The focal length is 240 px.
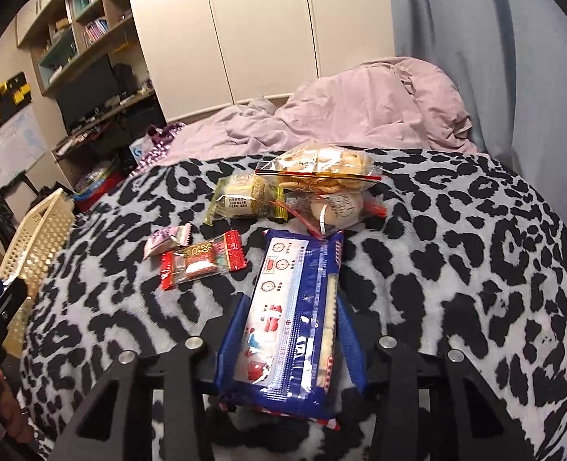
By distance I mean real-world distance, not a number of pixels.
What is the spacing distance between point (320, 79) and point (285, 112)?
0.666 ft

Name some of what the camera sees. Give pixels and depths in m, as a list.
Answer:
- red candy [200,260]: 0.167 m
- leopard-print blanket [464,253]: 0.141 m
- wrapped bun [338,207]: 0.148 m
- small pink sweet [169,237]: 0.180 m
- green-wrapped pastry [242,199]: 0.185 m
- long blue biscuit packet [288,329]: 0.100 m

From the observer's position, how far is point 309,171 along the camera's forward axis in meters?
0.149

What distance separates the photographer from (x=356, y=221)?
161mm

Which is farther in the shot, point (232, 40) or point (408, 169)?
point (232, 40)

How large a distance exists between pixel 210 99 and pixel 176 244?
1.193m

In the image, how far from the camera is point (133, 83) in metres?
1.263

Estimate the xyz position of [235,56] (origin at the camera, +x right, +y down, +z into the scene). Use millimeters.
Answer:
(-239, -848, 904)

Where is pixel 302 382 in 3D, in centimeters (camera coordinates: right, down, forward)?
(0.7, 6.1, 8.1)

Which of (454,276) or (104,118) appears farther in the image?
(104,118)

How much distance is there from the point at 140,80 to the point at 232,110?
1.194 meters

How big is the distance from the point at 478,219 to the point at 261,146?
545mm

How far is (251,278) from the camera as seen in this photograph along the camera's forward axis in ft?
0.512

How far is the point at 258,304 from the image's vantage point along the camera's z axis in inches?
4.43

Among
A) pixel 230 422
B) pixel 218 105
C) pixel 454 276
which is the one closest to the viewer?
pixel 230 422

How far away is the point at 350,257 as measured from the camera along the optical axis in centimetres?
15.5

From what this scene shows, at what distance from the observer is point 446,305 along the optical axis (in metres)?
0.115

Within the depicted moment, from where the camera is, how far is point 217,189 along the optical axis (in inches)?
7.75
